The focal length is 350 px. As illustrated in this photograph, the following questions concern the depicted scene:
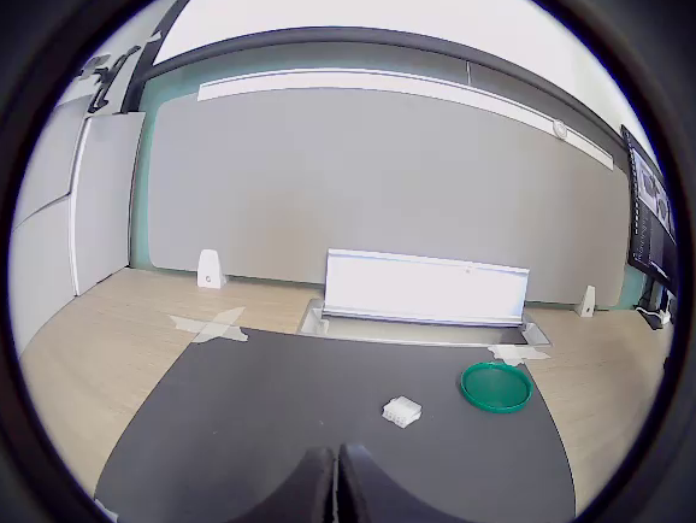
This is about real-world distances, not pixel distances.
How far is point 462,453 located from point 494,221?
1.120 feet

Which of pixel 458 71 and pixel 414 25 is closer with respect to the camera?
pixel 414 25

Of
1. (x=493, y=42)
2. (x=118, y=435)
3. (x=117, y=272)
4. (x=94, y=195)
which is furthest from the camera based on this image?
(x=117, y=272)

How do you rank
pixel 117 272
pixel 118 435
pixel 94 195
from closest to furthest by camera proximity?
pixel 118 435
pixel 94 195
pixel 117 272

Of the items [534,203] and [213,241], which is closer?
[534,203]

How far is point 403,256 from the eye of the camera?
47.3 cm

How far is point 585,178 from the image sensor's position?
40.0cm

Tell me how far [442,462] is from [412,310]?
0.293 metres

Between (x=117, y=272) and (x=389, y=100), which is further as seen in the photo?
(x=117, y=272)

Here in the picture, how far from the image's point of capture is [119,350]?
11.50 inches

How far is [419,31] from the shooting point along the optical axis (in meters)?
0.357

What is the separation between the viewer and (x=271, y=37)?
382mm

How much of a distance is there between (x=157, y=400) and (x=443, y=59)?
60.2 cm

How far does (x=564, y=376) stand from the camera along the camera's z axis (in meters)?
0.303

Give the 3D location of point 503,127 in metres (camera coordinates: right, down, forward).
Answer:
(0.227, -0.200, 0.400)

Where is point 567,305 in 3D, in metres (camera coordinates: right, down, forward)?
(0.418, 0.077, 0.499)

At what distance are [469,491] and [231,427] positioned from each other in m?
0.195

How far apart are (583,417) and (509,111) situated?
0.426 m

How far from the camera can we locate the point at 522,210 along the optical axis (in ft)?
1.442

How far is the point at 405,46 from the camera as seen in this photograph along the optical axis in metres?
0.376

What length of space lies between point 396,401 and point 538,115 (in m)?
0.449

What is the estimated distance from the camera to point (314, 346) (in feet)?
1.220

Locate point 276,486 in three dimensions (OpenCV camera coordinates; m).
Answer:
(-0.049, 0.152, 0.174)
